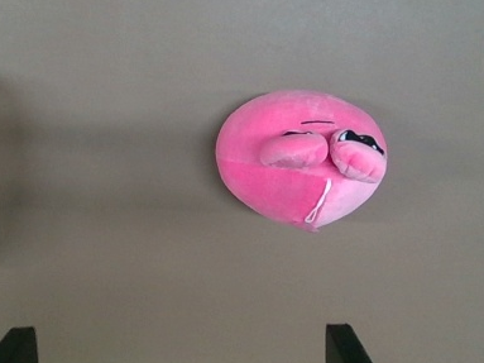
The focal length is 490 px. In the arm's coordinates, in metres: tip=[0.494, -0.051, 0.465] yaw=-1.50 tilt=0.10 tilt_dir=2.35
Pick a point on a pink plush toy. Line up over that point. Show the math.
Pink plush toy: at (302, 154)
Spot straight below the gripper: (228, 146)
Offset right in the picture ≈ 0.070 m
Offset up in the picture ≈ 0.010 m
Picture right, in the arm's axes = (cos(yaw), sin(yaw)) = (cos(-1.50), sin(-1.50)) = (0.071, -0.997)
Picture up, in the arm's axes = (-sin(yaw), cos(yaw)) = (0.997, 0.071)
Move = offset right × picture right + offset up × picture up = 0.070 × (0.071, -0.997) + 0.010 × (0.997, 0.071) = (0.015, -0.069) m
Goal = tip + move = (0.494, -0.051) + (0.015, -0.069) = (0.509, -0.120) m
Length of the move = √(0.015² + (-0.069)²) = 0.071 m
Already lined up (within 0.02 m)? 0.071 ≥ 0.02, so no
